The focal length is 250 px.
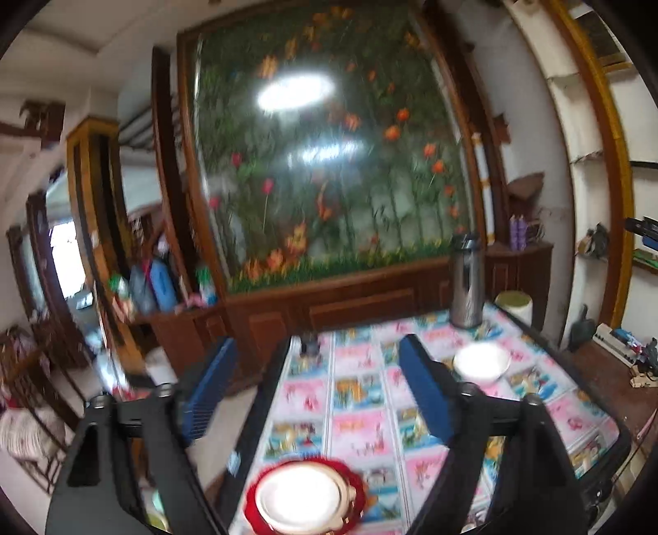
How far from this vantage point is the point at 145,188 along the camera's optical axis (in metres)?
3.756

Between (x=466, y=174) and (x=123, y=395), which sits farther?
(x=123, y=395)

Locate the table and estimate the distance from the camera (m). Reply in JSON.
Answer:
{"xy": [370, 431], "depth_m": 0.456}

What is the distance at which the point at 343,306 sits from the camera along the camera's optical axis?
1581 millimetres

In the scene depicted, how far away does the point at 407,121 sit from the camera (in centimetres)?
134.3

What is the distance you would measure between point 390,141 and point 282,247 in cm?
96.1

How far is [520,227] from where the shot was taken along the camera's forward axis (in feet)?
4.166

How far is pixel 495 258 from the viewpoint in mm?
1396

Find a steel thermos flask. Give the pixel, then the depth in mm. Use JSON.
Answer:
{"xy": [466, 283], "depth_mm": 643}

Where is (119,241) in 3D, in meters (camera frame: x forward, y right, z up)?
(1.718, -1.720, 0.245)

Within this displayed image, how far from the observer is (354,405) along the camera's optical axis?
54.9 centimetres

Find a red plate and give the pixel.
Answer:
(306, 497)

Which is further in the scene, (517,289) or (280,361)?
(517,289)

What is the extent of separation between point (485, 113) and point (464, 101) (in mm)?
252

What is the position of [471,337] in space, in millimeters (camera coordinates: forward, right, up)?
(667, 490, -213)

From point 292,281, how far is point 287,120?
3.364 feet

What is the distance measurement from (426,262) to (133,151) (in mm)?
4473

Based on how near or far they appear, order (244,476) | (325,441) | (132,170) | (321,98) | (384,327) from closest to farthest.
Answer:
1. (244,476)
2. (325,441)
3. (384,327)
4. (321,98)
5. (132,170)

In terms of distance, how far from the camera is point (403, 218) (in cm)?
153.6

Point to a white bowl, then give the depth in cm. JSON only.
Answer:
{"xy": [482, 362], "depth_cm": 52.8}

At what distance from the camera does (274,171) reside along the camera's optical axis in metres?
1.458
